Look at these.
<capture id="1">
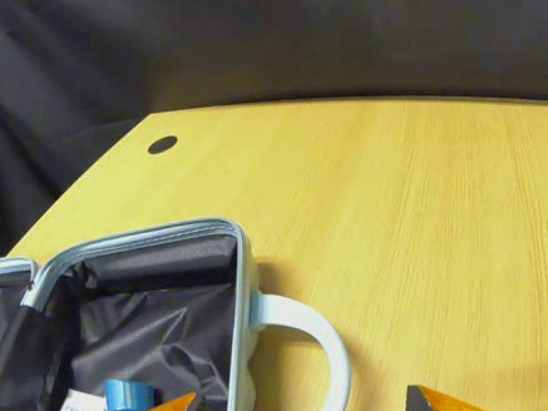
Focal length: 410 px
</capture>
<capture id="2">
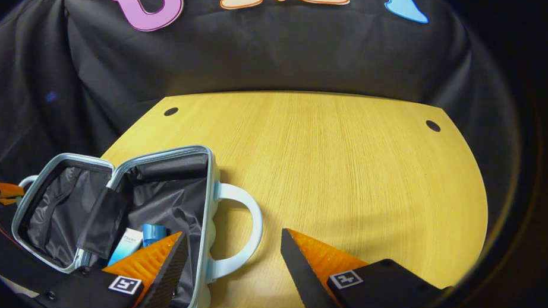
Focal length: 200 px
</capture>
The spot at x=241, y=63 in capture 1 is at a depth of 26 inches.
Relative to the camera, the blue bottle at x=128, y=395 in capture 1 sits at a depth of 11 inches.
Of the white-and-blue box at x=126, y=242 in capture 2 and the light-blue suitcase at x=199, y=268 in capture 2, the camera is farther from the white-and-blue box.
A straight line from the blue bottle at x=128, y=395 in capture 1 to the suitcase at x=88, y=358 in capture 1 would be 3 inches long.
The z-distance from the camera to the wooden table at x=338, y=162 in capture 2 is 15 inches.
